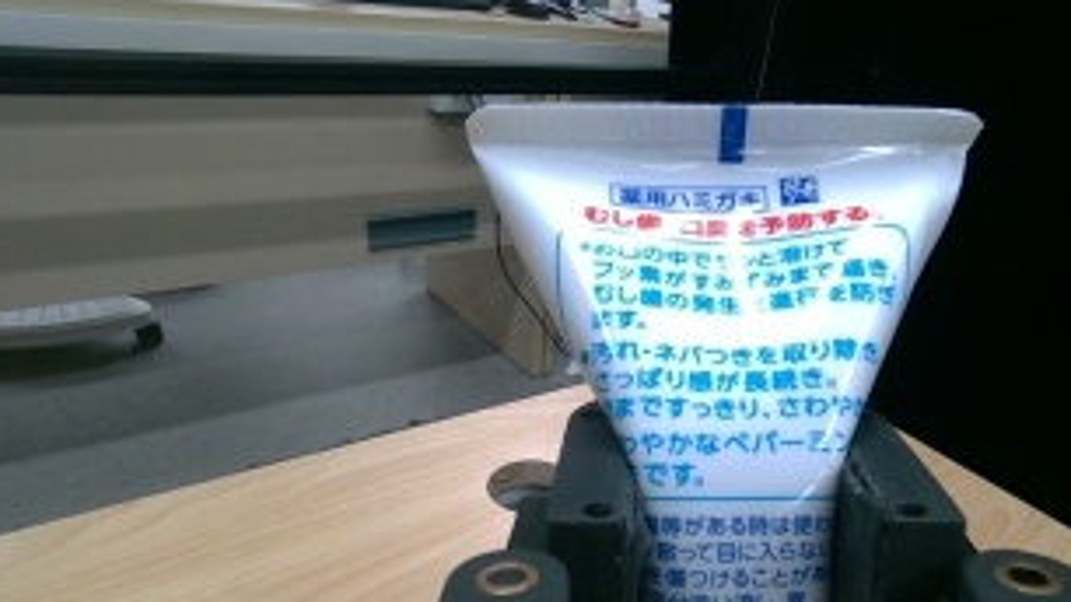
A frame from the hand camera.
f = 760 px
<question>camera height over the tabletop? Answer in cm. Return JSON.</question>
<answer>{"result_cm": 25}</answer>
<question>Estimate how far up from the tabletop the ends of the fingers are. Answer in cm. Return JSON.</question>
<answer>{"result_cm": 19}</answer>
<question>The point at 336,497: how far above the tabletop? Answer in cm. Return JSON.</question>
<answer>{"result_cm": 0}</answer>
